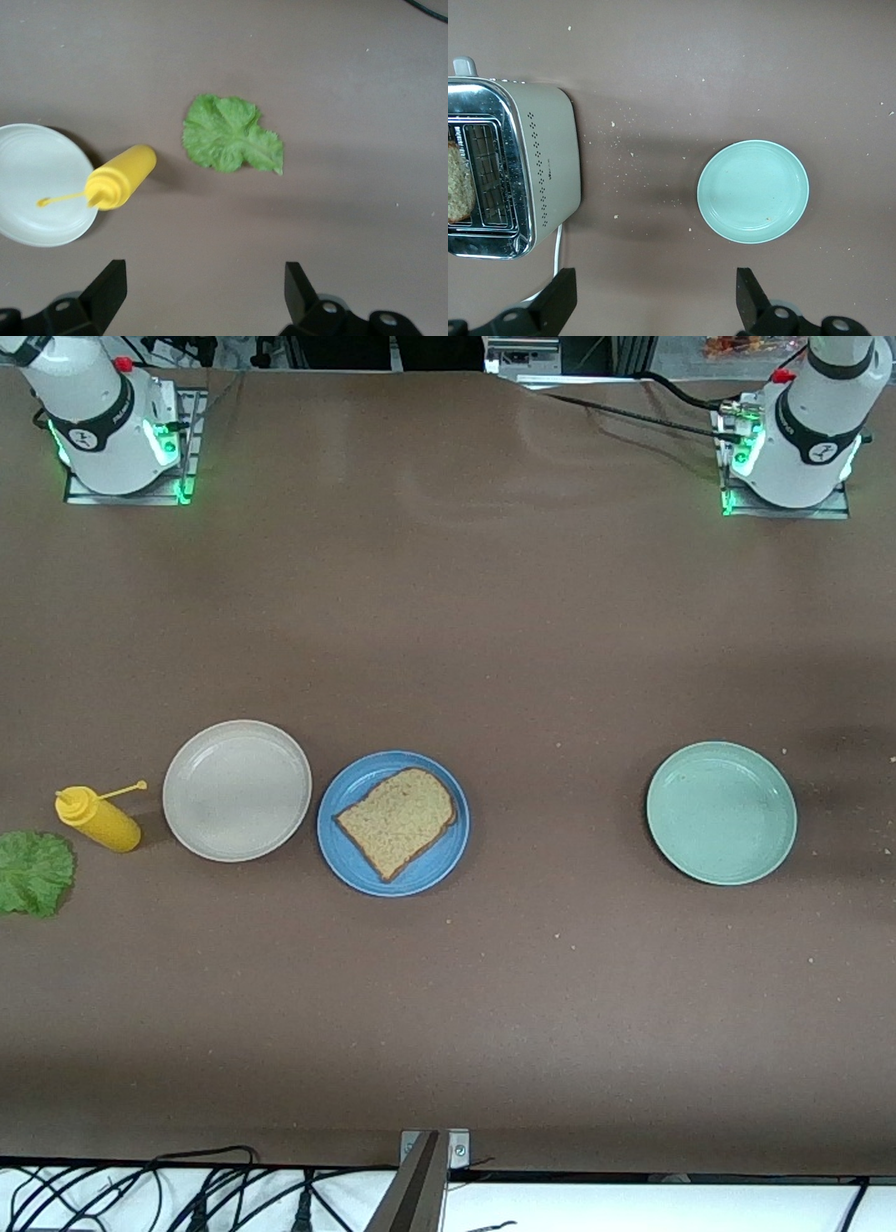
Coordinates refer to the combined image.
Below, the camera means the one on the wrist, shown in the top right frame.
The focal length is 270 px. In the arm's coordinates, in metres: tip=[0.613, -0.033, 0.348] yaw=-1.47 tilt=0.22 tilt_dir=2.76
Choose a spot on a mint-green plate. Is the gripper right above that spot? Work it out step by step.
Mint-green plate: at (753, 191)
Where the gripper would land: (687, 151)
Error right in the image: about 0.123 m
Error up in the image: about -0.076 m
Image right, in the arm's axes = (cos(yaw), sin(yaw)) = (cos(-1.47), sin(-1.47)) = (0.101, -0.995)
Image up, in the arm's axes = (-sin(yaw), cos(yaw)) = (0.995, 0.101)
Move = error right * image right + error up * image up = 0.123 * (0.101, -0.995) + (-0.076) * (0.995, 0.101) = (-0.063, -0.130) m
Goal = tip + move = (0.613, -0.033) + (-0.063, -0.130) = (0.550, -0.163) m
Distance to move = sqrt((-0.063)^2 + (-0.130)^2) = 0.144 m
Lined up (within 0.02 m)? 0.144 >= 0.02, so no
